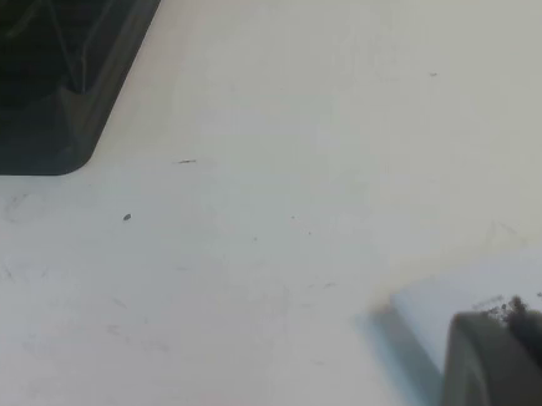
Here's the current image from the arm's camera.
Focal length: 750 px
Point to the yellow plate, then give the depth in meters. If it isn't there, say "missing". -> missing
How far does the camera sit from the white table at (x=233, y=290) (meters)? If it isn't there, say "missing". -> 0.299 m
